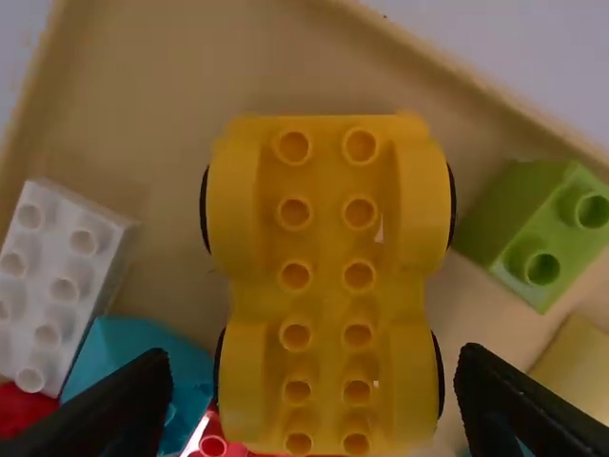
Should an alarm that triggers when the blue brick near (122, 345) is left of the gripper in the camera view stay silent?
Answer: no
As the wrist camera sees it, which direction, left or right, brings the gripper toward contact with the green brick near (538, 233)?
Answer: right
Picture this frame reflected across its vertical center line. On which side of the white brick near (57, 285), right or left, does the red brick near (215, 443) land?
Answer: left
If I widen the canvas only on the side where the blue brick near (122, 345) lies relative to the gripper, do I extend the right or left edge?
Answer: left
Pulling the green brick near (538, 233) to centre it in the picture: is the trailing edge its left or right side?
Answer: right
If pixel rows were numbered from the bottom of the photo upward, which of the blue brick near (122, 345) or the red brick near (215, 443) would sit on a higher-numbered row?
Answer: the blue brick
